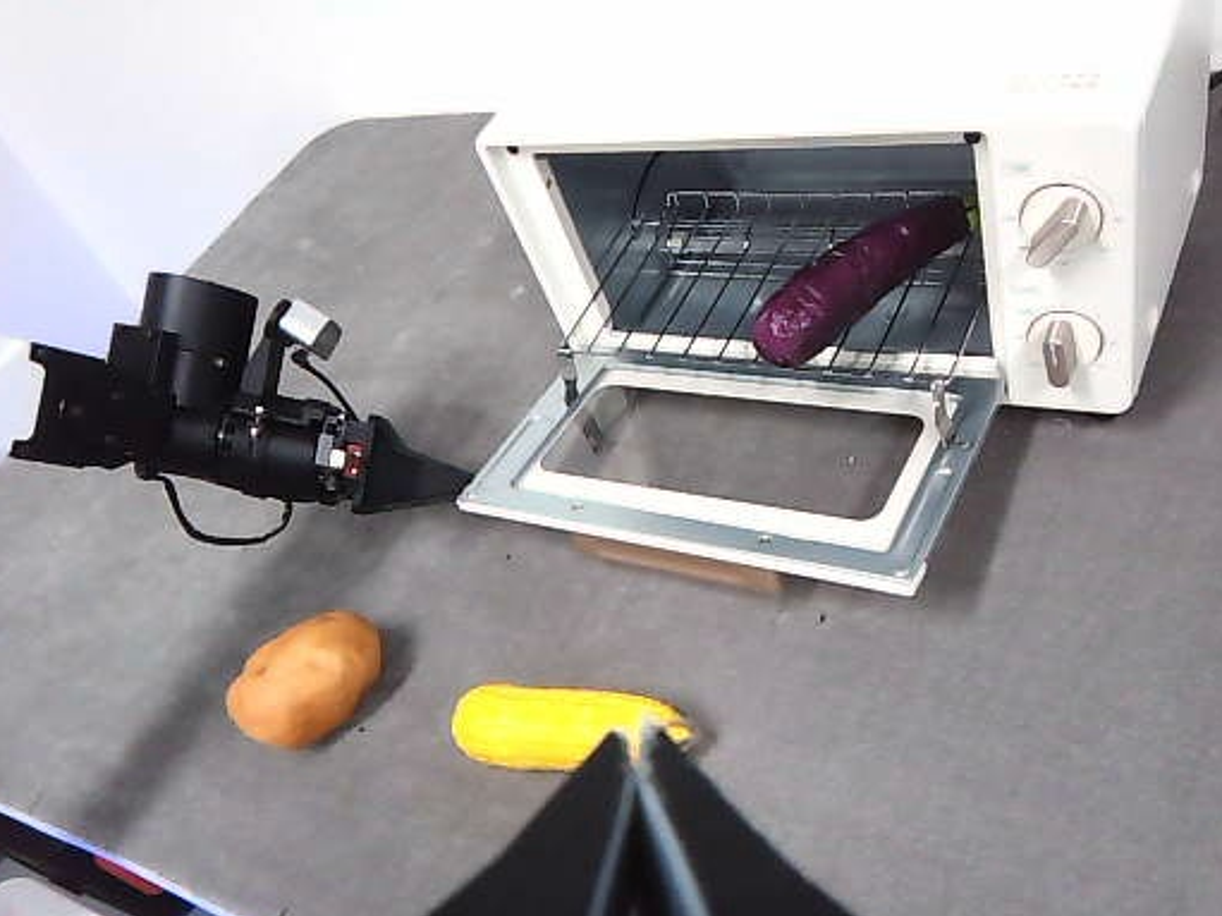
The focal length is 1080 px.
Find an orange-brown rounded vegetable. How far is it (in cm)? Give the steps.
Pixel: (307, 675)
Edges: (250, 737), (369, 619)
Apparent size = √((369 − 250)² + (737 − 619)²) = 168 px
Real size ≈ 9.3 cm
Distance from the camera = focal length × real size ÷ apparent size = 1080 × 9.3 ÷ 168 = 59.8 cm
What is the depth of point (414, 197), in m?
1.013
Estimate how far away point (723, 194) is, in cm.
75.5
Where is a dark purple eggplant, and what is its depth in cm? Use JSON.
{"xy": [854, 278], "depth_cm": 57.5}
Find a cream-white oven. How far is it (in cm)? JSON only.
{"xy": [1103, 96], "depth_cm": 46.4}
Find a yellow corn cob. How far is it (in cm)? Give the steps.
Pixel: (563, 725)
Edges: (450, 728), (694, 728)
Apparent size = 694 − 450 = 244 px
Real size ≈ 13.1 cm
Distance from the camera = focal length × real size ÷ apparent size = 1080 × 13.1 ÷ 244 = 58.0 cm
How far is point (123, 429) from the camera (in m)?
0.597
